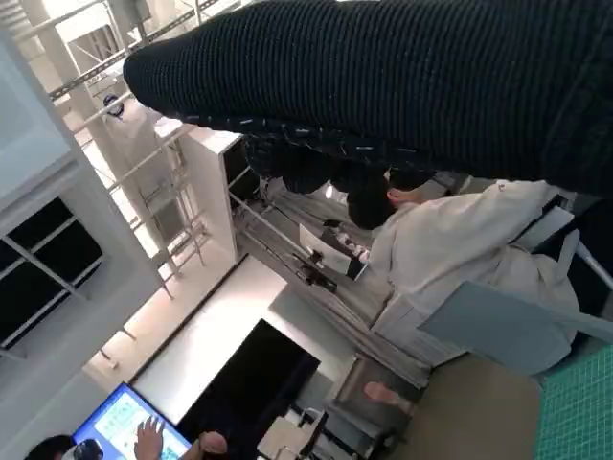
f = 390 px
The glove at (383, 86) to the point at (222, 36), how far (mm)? 34mm
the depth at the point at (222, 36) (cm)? 8cm
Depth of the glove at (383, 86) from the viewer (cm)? 6cm
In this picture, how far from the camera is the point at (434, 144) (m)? 0.07m
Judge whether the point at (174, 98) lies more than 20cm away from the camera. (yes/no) no
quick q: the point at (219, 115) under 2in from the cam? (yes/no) no
